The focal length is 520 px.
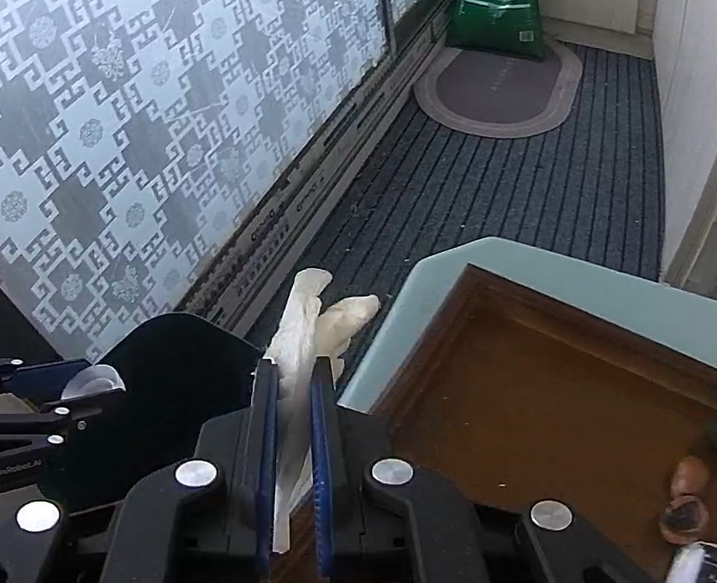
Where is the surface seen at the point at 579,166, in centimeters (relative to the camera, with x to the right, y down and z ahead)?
(44.8, -23.6, 94.4)

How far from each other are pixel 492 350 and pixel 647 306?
3.89 inches

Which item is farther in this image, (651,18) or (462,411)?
(651,18)

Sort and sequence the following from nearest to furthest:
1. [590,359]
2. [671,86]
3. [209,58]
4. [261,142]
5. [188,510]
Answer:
1. [188,510]
2. [590,359]
3. [209,58]
4. [261,142]
5. [671,86]

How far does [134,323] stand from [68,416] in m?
0.392

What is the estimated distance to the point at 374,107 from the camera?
1001 mm

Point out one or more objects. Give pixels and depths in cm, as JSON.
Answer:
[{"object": "bin", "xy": [169, 386], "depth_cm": 50.9}, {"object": "crumpled white tissue", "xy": [307, 323], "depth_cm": 12.3}]

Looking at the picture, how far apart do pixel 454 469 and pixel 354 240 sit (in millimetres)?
705

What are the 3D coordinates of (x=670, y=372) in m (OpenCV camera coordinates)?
(0.145, 0.040, 0.205)

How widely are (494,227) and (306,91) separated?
15.47 inches

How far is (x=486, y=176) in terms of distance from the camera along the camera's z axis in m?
0.951

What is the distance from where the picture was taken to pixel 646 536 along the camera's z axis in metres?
0.172

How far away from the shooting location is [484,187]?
935 mm

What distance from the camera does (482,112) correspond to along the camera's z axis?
1.080m

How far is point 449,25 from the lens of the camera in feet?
4.137

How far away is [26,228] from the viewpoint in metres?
0.405

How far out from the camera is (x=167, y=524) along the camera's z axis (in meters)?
0.068

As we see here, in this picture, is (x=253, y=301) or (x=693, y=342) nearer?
(x=693, y=342)
